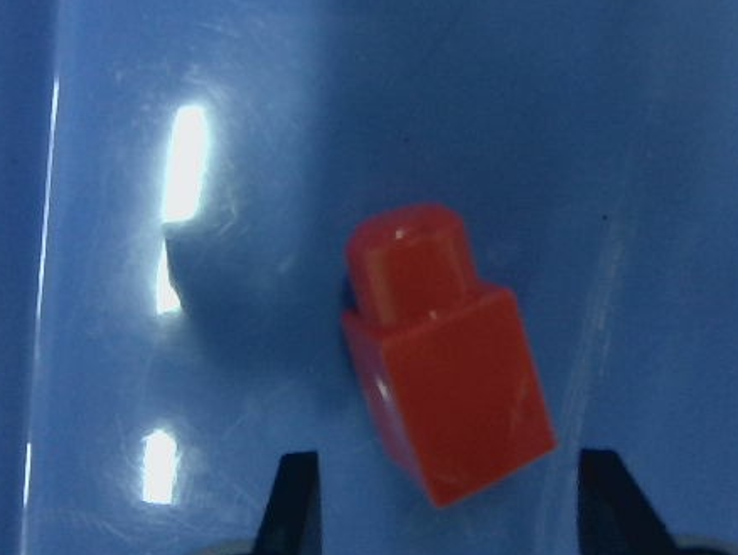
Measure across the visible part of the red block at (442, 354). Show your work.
Physical size ≈ 6.4 cm
Endpoints: (395, 212), (485, 484)
Apparent size = √((485 − 395)² + (484 − 212)²) = 287 px
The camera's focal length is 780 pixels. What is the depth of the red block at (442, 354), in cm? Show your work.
Depth = focal length × physical size ÷ apparent size = 780 × 6.4 ÷ 287 = 17.4 cm
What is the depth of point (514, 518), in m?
0.21
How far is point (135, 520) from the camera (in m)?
0.20
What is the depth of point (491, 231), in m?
0.20
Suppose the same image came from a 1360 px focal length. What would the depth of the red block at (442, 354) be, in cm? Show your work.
Depth = focal length × physical size ÷ apparent size = 1360 × 6.4 ÷ 287 = 30.3 cm
